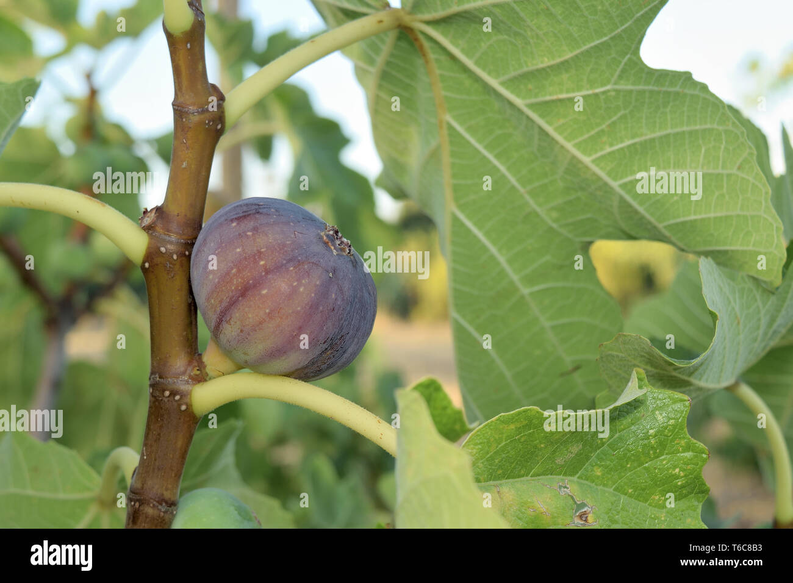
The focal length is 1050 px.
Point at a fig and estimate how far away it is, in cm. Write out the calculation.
Position in the image: (282, 289)
Endpoints: (208, 221), (355, 356)
Span in the image = √((355 - 208)² + (356 - 221)²) = 200 px
True span ≈ 5.1 cm
Depth = focal length × true span / span in the image = 1050 × 5.1 / 200 = 26.8 cm
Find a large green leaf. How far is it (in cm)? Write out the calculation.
Position in the image: (596, 466)
Endpoints: (475, 468), (706, 461)
Span in the image = √((706 - 475)² + (468 - 461)²) = 231 px
True span ≈ 6.0 cm
Depth = focal length × true span / span in the image = 1050 × 6.0 / 231 = 27.3 cm
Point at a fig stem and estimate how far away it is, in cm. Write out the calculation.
Position in the image: (293, 396)
Endpoints: (195, 385), (395, 430)
Span in the image = √((395 - 195)² + (430 - 385)²) = 205 px
True span ≈ 5.2 cm
Depth = focal length × true span / span in the image = 1050 × 5.2 / 205 = 26.6 cm
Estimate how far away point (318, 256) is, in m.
0.271
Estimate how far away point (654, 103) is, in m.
0.326
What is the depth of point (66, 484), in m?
0.331
